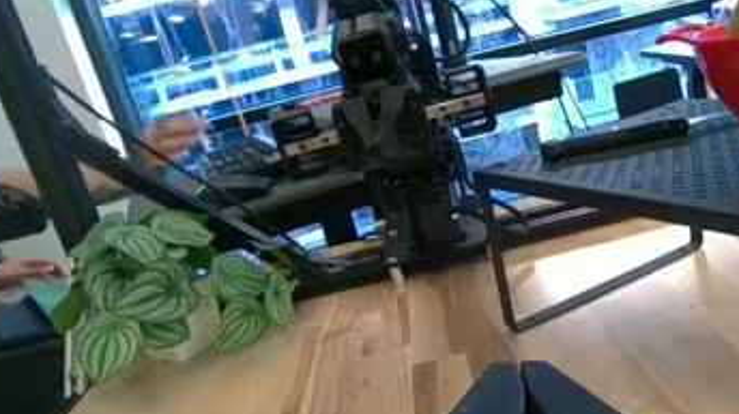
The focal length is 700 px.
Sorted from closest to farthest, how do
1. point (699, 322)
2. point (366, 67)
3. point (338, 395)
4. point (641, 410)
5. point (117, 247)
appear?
point (641, 410), point (699, 322), point (338, 395), point (366, 67), point (117, 247)

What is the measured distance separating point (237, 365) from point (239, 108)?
3.393 metres

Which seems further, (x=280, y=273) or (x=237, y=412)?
(x=280, y=273)

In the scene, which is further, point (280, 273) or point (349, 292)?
point (349, 292)

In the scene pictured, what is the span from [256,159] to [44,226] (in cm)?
34.0

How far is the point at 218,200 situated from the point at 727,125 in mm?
761

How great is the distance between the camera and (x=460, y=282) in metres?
0.703

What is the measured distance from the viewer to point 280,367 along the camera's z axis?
0.617 meters

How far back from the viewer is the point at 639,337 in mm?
489

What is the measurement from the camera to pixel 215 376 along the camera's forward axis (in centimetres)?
64.2

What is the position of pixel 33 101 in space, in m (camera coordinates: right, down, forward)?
(-0.322, -0.100, 0.735)

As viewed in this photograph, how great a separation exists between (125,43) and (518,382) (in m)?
4.130

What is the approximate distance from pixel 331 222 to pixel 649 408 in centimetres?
76.6

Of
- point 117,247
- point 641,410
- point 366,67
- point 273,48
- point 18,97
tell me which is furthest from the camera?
point 273,48

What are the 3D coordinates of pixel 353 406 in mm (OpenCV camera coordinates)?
(-11, 149, 516)

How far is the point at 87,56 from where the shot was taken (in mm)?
3830

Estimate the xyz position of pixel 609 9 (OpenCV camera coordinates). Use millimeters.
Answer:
(1297, -1066, 3724)

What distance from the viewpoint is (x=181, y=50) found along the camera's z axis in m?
3.897

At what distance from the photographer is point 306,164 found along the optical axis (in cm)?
63.1

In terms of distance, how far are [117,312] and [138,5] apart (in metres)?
3.554

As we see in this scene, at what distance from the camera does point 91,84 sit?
12.476ft

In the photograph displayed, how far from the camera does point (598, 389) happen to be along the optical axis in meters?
0.442

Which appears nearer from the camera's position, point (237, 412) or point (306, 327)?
point (237, 412)
